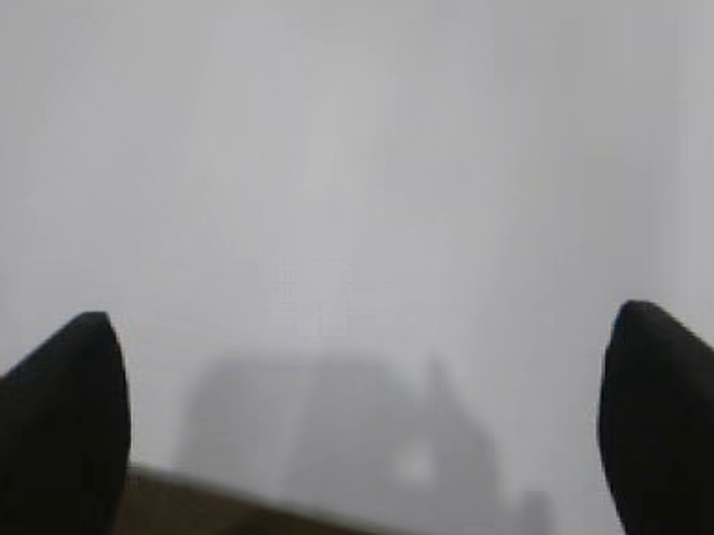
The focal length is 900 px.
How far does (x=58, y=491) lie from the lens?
0.10m

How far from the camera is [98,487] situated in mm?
111

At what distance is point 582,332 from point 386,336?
78 mm

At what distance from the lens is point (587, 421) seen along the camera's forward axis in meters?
0.34

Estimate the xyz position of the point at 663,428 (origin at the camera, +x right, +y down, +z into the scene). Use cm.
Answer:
(3.4, 1.8, 10.2)

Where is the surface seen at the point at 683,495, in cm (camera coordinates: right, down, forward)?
(3.5, 2.4, 9.8)

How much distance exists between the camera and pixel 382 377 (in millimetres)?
353

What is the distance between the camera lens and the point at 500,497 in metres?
0.34

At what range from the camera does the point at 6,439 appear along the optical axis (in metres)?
0.09

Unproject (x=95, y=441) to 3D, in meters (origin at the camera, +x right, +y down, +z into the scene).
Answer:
(-0.030, 0.020, 0.109)

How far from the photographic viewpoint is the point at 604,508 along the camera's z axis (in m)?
0.33

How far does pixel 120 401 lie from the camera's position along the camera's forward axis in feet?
0.39

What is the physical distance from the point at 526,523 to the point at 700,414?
252 mm

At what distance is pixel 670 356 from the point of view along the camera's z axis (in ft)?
0.34
